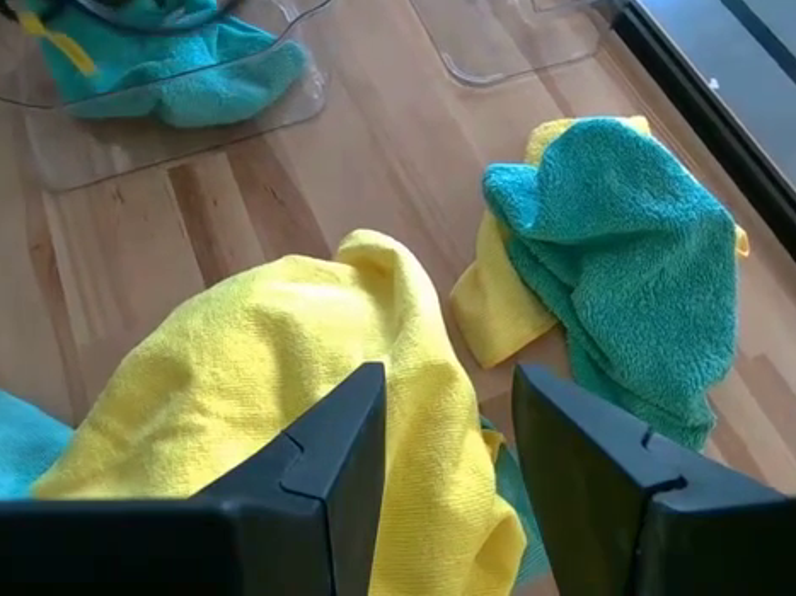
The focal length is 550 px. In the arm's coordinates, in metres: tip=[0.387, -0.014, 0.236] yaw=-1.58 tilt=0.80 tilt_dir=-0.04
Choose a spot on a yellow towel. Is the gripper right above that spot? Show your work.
Yellow towel: at (275, 375)
Spot straight below the gripper: (415, 477)
Offset right in the image ≈ -0.072 m
Offset up in the image ≈ 0.050 m
Image right, in the arm's axes = (cos(yaw), sin(yaw)) = (cos(-1.58), sin(-1.58)) = (-0.009, -1.000)
Image up, in the arm's axes = (-sin(yaw), cos(yaw)) = (1.000, -0.009)
Move = offset right × image right + offset up × image up = -0.072 × (-0.009, -1.000) + 0.050 × (1.000, -0.009) = (0.051, 0.072) m
New position = tip + move = (0.387, -0.014) + (0.051, 0.072) = (0.438, 0.058) m
Distance to move = √(0.051² + 0.072²) = 0.088 m
Lined up (within 0.02 m)? 0.088 ≥ 0.02, so no
